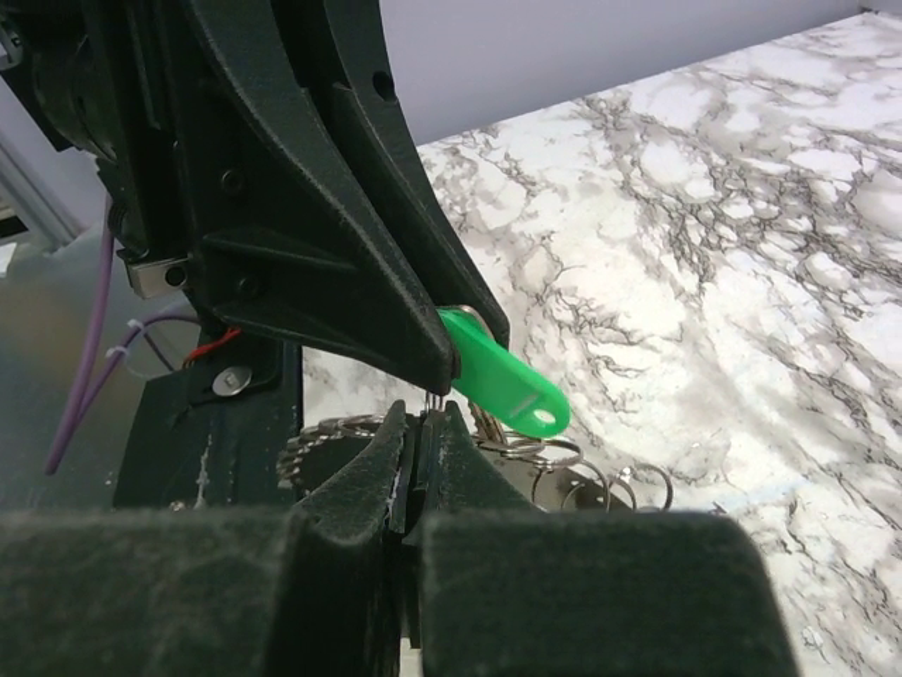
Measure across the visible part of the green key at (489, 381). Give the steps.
Physical span ≈ 1.7 cm
Opposite edges: (471, 402), (513, 355)
Apparent span = √((513 − 471)² + (402 − 355)²) = 63 px
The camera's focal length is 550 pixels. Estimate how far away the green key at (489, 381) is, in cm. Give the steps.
Depth = focal length × physical span ÷ apparent span = 550 × 1.7 ÷ 63 = 14.8 cm
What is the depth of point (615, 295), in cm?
39.4
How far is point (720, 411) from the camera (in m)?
0.308
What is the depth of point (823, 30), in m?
0.642
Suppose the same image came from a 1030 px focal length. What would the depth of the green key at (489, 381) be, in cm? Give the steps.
Depth = focal length × physical span ÷ apparent span = 1030 × 1.7 ÷ 63 = 27.8 cm
